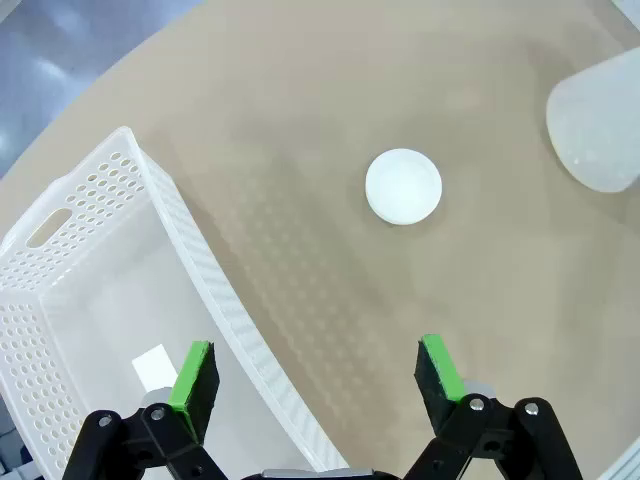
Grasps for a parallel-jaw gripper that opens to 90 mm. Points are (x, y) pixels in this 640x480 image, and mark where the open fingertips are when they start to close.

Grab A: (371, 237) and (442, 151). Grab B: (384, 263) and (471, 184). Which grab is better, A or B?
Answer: A

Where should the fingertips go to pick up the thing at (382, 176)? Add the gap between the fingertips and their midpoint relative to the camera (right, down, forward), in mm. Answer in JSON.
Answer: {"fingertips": [[355, 167], [450, 209]], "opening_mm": 75, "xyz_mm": [60, -42, 252]}

